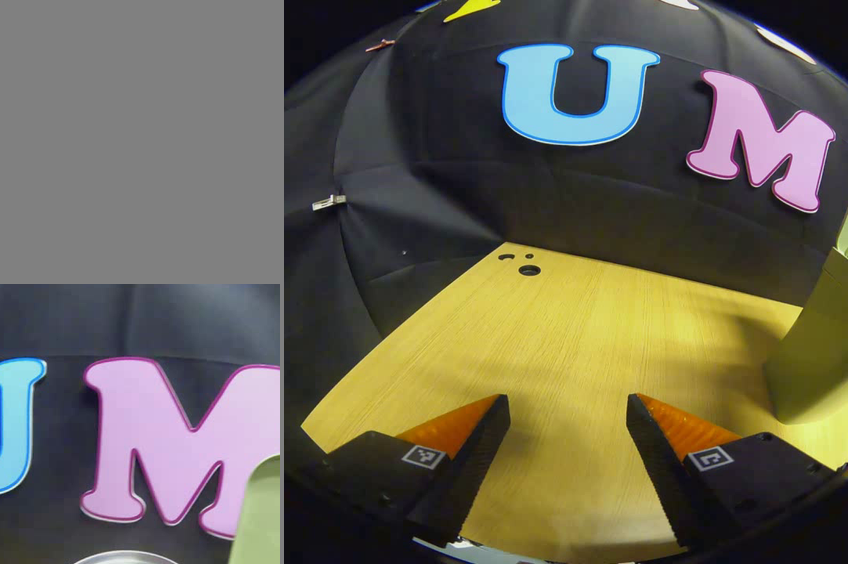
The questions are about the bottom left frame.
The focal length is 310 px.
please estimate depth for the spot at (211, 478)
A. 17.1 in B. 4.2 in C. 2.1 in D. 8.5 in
A

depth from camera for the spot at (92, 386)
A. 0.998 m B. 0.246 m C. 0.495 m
C

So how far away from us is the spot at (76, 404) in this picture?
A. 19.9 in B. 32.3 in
A

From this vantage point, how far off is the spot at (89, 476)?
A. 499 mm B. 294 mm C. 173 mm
A

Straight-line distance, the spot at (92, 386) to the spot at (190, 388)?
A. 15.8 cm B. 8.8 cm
A

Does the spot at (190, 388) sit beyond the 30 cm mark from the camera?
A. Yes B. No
A

